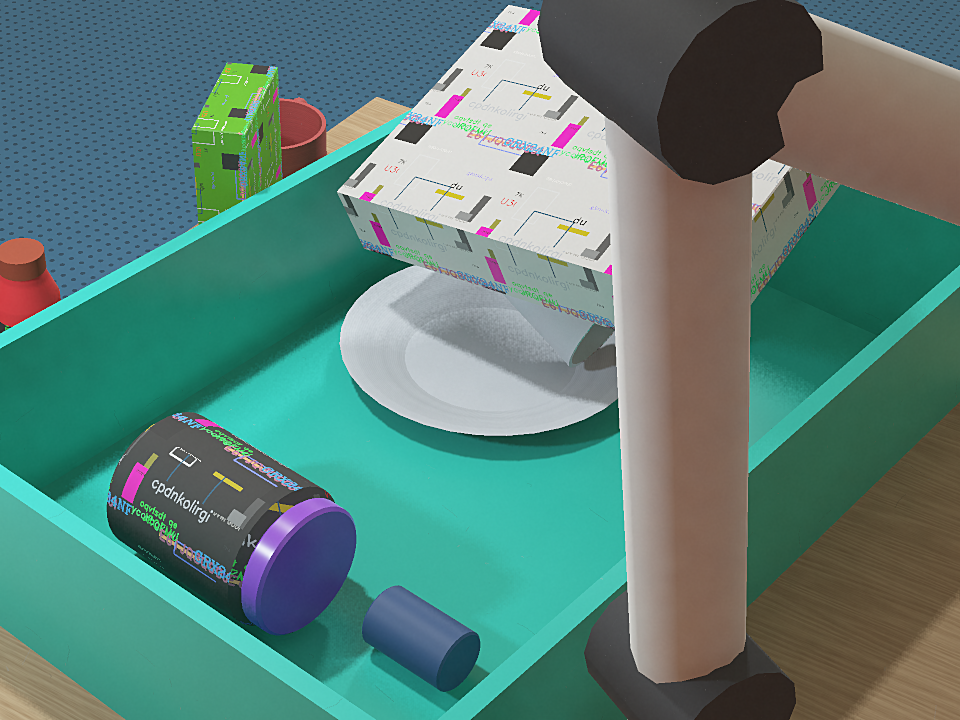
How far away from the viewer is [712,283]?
0.65 metres

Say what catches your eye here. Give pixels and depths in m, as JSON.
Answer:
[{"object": "jar", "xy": [231, 523], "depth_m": 1.009}, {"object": "plate", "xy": [467, 359], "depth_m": 1.260}]

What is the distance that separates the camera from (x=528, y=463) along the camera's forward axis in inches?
46.47

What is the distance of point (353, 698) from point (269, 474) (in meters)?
0.13

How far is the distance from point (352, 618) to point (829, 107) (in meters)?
0.55

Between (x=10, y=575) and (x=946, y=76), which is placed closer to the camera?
(x=946, y=76)

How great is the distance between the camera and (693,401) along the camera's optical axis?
2.240 feet

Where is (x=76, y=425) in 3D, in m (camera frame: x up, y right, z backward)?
(-0.041, -0.252, -1.148)

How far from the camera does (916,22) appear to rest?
10.927 feet

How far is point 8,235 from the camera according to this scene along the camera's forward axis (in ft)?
8.82

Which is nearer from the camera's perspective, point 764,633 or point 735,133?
point 735,133

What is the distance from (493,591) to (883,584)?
23.6 cm

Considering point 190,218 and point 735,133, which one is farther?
point 190,218

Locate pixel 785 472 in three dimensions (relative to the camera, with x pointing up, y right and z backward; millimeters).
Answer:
(-64, 174, -1042)

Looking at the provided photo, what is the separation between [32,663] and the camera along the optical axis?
1033mm

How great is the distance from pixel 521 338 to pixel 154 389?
0.848 feet

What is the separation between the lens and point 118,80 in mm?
3069

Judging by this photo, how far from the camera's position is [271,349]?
1.27 m
